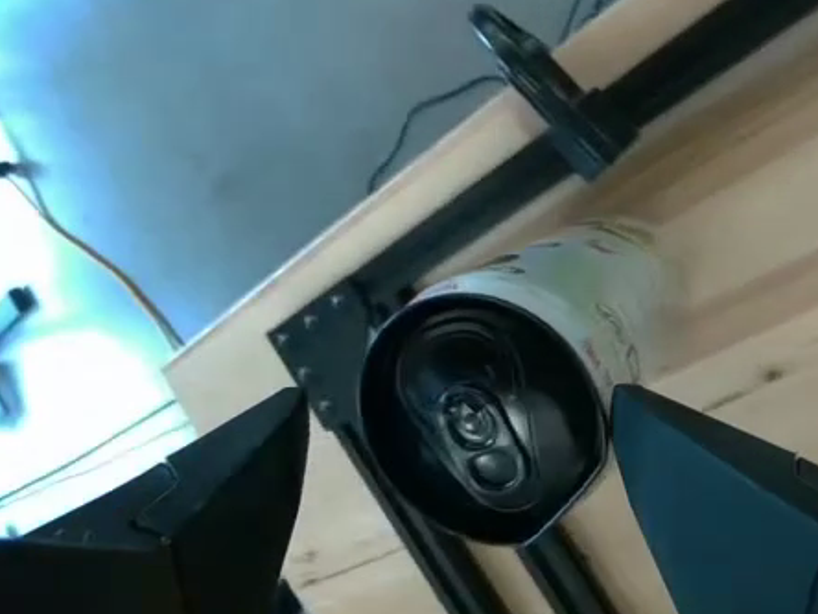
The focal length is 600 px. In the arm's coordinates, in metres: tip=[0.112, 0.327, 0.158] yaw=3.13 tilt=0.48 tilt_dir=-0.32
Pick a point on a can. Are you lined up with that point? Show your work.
Can: at (503, 354)
Going straight down, the gripper lands at: (483, 399)
Gap right in the picture: about 0.003 m
Gap up in the picture: about 0.009 m
Picture right, in the arm's axes = (cos(yaw), sin(yaw)) = (cos(3.13), sin(3.13)) = (-1.000, 0.012)
Picture up, in the arm's axes = (-sin(yaw), cos(yaw)) = (-0.012, -1.000)
Move = gap right * picture right + gap up * picture up = 0.003 * (-1.000, 0.012) + 0.009 * (-0.012, -1.000) = (-0.003, -0.009) m
Goal = tip + move = (0.112, 0.327) + (-0.003, -0.009) = (0.109, 0.318) m
Length of the move = sqrt((-0.003)^2 + (-0.009)^2) = 0.009 m
Lined up (within 0.02 m)? 0.009 < 0.02, so yes
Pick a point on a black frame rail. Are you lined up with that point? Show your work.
Black frame rail: at (319, 340)
Going straight down, the gripper lands at: (483, 399)
Gap right in the picture: about -0.135 m
Gap up in the picture: about -0.036 m, after correcting for the viewing angle (in raw pixels, the point is above the landing spot)
Picture right, in the arm's axes = (cos(yaw), sin(yaw)) = (cos(3.13), sin(3.13)) = (-1.000, 0.012)
Picture up, in the arm's axes = (-sin(yaw), cos(yaw)) = (-0.012, -1.000)
Move = gap right * picture right + gap up * picture up = -0.135 * (-1.000, 0.012) + (-0.036) * (-0.012, -1.000) = (0.135, 0.034) m
Goal = tip + move = (0.112, 0.327) + (0.135, 0.034) = (0.247, 0.361) m
Length of the move = sqrt(0.135^2 + 0.034^2) = 0.139 m
Lined up (within 0.02 m)? 0.139 >= 0.02, so no
